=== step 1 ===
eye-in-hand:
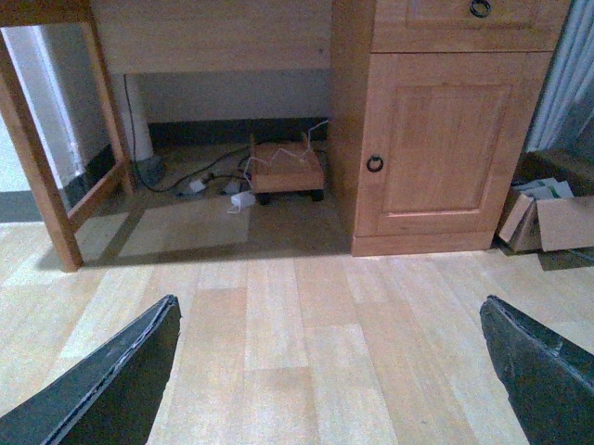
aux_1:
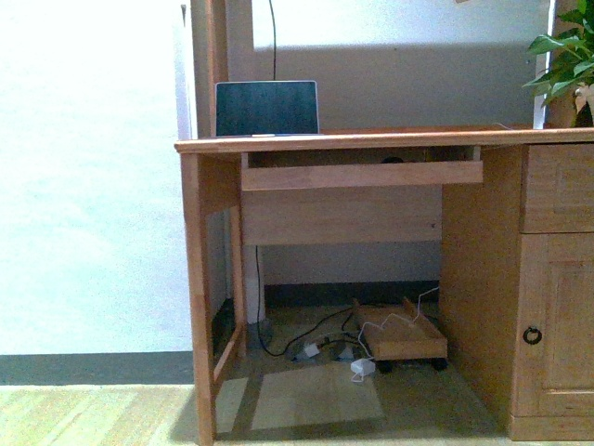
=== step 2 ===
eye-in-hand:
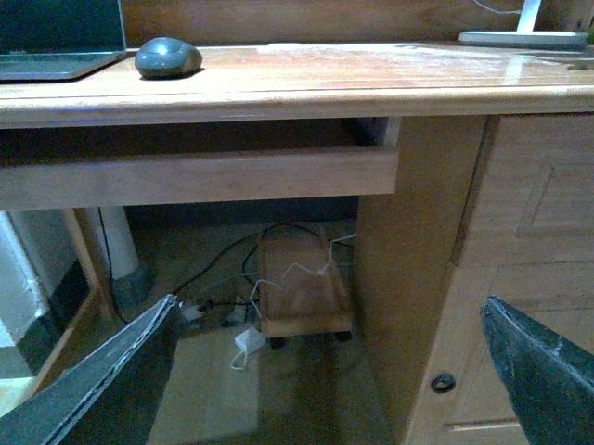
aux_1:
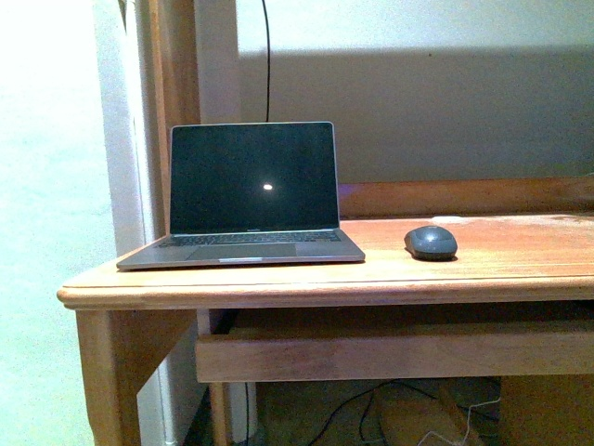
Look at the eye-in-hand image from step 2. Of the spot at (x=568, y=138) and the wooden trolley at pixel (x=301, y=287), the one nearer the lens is the spot at (x=568, y=138).
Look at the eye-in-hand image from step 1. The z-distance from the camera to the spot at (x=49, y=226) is 90.6 centimetres.
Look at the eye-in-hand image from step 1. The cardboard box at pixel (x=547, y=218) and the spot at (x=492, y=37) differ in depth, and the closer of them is the spot at (x=492, y=37).
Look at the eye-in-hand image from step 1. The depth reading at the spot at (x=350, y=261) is 104.4 centimetres.
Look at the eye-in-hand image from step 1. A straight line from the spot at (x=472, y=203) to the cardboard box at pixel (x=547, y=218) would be 19.8 centimetres long.
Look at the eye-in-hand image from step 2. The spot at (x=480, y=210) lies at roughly 42.8 centimetres from the camera.
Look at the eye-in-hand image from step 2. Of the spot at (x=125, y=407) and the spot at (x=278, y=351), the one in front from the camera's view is the spot at (x=125, y=407).
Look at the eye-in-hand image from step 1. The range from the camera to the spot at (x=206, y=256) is 105.7 centimetres.
